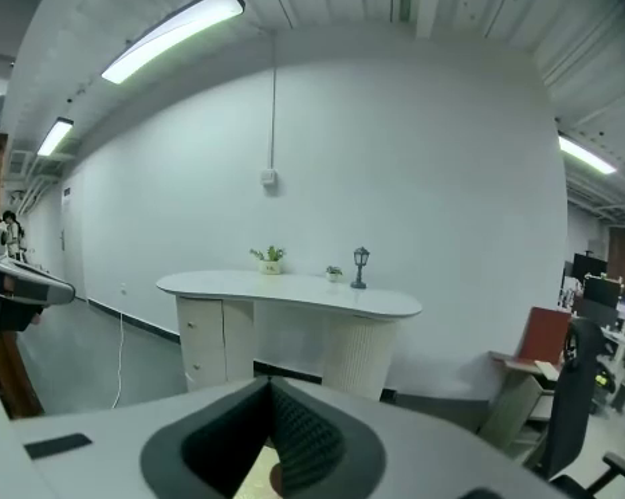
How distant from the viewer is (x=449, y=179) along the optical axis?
1066mm

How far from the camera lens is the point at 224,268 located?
1344mm

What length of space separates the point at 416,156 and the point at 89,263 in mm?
3814

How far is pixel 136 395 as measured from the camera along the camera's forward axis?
0.786 metres

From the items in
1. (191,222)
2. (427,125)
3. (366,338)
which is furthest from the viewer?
(191,222)

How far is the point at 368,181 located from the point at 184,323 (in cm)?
121.2

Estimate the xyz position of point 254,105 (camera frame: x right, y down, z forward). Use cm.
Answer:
(-36.4, -103.1, 126.8)

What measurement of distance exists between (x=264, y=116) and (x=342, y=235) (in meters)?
0.954

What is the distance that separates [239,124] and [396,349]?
1807 millimetres

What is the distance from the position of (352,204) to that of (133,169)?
6.932 feet

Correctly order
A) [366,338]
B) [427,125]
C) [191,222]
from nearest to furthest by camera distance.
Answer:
[366,338]
[427,125]
[191,222]

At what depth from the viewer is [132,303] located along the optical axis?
1609 mm

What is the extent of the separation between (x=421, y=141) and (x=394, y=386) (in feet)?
4.861

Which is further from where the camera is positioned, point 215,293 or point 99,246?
point 99,246

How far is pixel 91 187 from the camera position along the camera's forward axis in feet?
5.769

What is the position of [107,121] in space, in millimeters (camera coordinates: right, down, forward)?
(-2542, -1858, 1670)

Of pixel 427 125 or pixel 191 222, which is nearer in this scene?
pixel 427 125

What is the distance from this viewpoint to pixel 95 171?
1732mm

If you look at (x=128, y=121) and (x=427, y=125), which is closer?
(x=427, y=125)

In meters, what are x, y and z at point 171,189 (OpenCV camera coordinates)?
(-1.153, -0.543, 1.435)

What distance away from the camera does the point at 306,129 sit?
1210 mm

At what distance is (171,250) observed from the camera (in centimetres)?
144.9

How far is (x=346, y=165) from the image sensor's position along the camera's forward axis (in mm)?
1174
